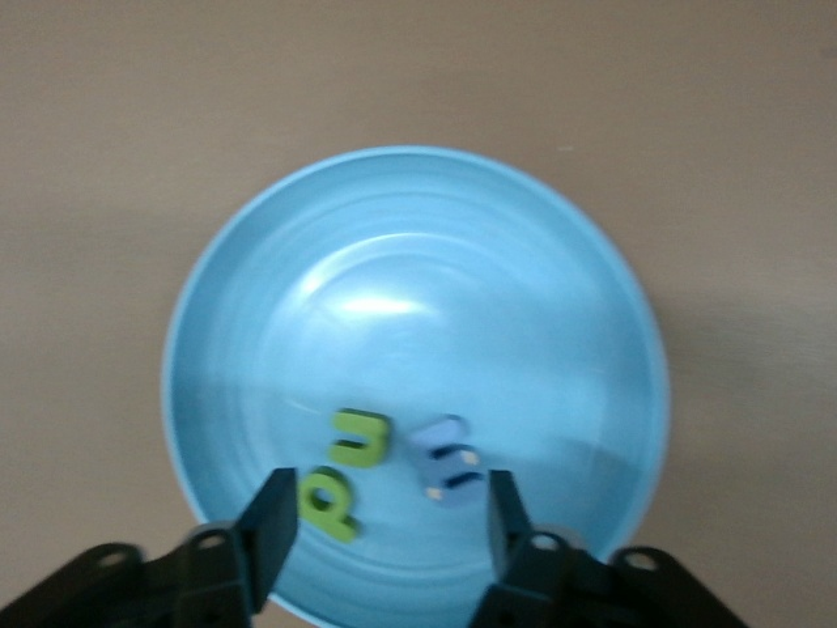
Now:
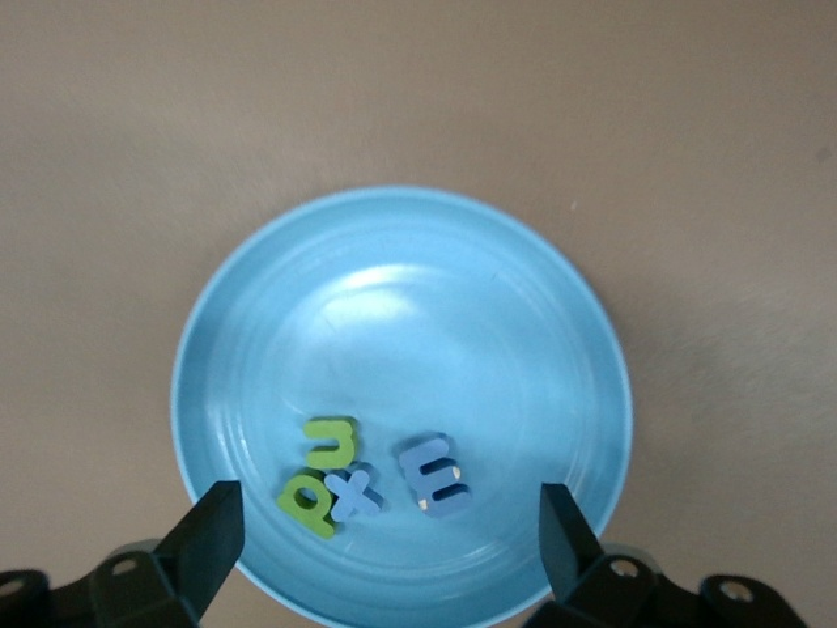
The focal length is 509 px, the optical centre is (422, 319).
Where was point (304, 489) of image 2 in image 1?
[318, 490]
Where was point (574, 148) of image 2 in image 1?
[568, 91]
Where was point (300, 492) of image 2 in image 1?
[314, 494]
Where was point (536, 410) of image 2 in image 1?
[559, 379]
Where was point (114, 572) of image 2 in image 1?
on the gripper
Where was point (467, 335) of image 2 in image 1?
[474, 305]
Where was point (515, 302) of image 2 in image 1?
[522, 262]
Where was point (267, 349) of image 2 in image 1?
[263, 343]
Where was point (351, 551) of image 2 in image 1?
[372, 555]
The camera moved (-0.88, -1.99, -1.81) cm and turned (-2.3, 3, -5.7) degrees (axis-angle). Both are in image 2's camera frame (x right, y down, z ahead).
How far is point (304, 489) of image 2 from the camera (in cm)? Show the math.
In image 1: (318, 490)
Lens distortion: small
Without the rotation = (318, 490) rotated by (2.3, -3, 5.7) degrees = (276, 457)
Disparity in y = 457 − 489 = -32 px
Pixels from centre = 457 − 319 = 138 px
Depth = (focal length × move down − pixels from centre × move ahead) ÷ disparity = (509 × (-1.99) − 138 × (-1.81)) ÷ (-32) = (-1012.91 − (-249.78)) ÷ (-32) = -763.13 ÷ (-32) = 23.8 cm
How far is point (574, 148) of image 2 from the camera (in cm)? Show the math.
In image 1: (568, 91)
Lens distortion: small
Without the rotation = (568, 91) rotated by (2.3, -3, 5.7) degrees = (565, 84)
Disparity in y = 84 − 148 = -64 px
Pixels from centre = 84 − 319 = -235 px
Depth = (focal length × move down − pixels from centre × move ahead) ÷ disparity = (509 × (-1.99) − (-235) × (-1.81)) ÷ (-64) = (-1012.91 − 425.35) ÷ (-64) = -1438.26 ÷ (-64) = 22.5 cm
